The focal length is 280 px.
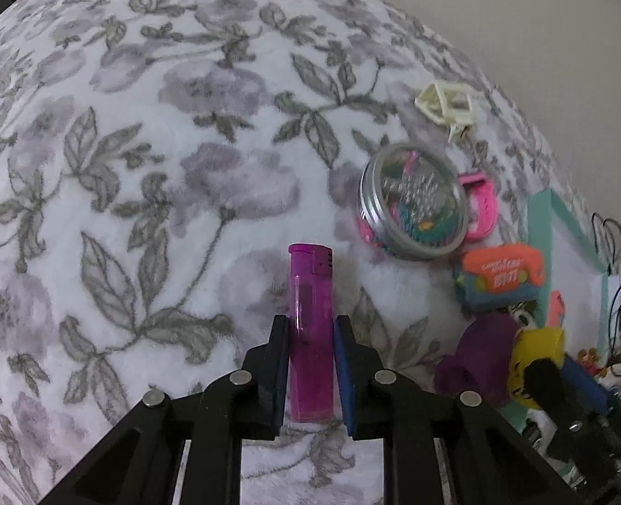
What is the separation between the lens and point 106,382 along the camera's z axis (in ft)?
0.337

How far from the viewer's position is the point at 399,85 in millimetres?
203

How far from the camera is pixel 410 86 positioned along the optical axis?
20.8cm

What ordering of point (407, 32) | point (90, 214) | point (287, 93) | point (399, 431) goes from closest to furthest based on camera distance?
1. point (399, 431)
2. point (90, 214)
3. point (287, 93)
4. point (407, 32)

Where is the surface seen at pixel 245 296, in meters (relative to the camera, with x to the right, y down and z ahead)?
(-0.031, 0.021, 0.134)

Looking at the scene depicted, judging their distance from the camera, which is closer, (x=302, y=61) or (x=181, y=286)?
(x=181, y=286)

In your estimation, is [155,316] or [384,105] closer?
[155,316]

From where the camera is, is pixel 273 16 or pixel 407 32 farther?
pixel 407 32

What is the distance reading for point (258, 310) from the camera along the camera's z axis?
0.440 feet

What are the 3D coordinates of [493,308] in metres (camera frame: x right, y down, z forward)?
(0.122, 0.037, 0.158)

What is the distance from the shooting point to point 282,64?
174mm

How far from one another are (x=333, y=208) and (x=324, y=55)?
0.448ft

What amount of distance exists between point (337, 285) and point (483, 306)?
99 millimetres

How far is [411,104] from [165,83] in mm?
188

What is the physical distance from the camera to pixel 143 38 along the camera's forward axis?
148 mm

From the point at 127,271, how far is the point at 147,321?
0.089 feet

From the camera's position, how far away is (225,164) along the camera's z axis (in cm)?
14.5

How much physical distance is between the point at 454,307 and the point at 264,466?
0.492 ft

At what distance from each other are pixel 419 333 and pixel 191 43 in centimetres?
26.0

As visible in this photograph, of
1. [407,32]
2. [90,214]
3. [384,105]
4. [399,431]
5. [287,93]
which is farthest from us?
[407,32]

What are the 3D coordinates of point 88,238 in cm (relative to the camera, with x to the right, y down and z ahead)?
(-11.7, -0.7, 11.5)

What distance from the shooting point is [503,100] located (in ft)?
0.879

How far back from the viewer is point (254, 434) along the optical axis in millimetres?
66
